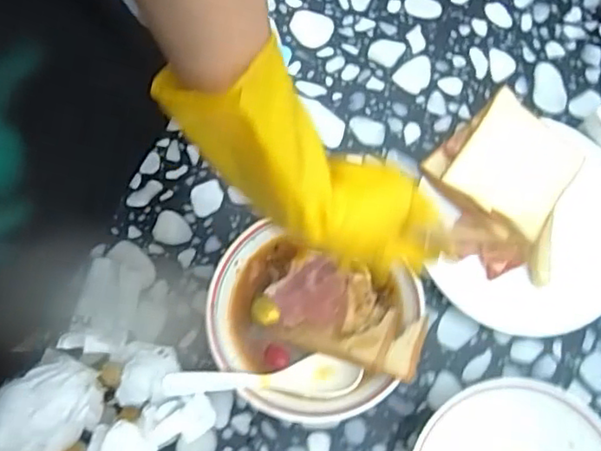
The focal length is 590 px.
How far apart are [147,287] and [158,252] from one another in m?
0.037

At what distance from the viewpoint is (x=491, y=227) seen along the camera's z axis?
56.8 cm

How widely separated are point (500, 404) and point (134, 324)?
0.363 meters

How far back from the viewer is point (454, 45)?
67.0 cm

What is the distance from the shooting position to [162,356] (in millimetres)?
571

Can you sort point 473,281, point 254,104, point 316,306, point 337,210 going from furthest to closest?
point 473,281
point 316,306
point 337,210
point 254,104

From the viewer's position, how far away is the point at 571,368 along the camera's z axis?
0.574m

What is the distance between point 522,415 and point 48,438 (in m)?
0.436

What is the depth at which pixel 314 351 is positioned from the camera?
0.531 metres

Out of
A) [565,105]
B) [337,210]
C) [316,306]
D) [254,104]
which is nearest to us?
[254,104]

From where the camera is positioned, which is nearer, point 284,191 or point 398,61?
point 284,191

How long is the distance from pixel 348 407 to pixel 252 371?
9.1 cm

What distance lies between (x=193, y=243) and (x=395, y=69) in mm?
295

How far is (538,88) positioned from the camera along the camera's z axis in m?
0.656

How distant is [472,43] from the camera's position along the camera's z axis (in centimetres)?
67.1

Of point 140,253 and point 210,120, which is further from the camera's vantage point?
point 140,253

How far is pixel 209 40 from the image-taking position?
1.038 feet

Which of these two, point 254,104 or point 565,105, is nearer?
point 254,104

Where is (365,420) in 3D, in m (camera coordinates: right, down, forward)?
(0.064, 0.191, 0.568)

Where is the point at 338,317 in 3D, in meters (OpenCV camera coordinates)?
(0.035, 0.083, 0.525)

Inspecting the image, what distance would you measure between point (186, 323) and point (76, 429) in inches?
5.40

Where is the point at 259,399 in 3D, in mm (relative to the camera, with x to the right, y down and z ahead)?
(-35, 152, 513)

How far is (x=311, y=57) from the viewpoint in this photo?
2.195 ft
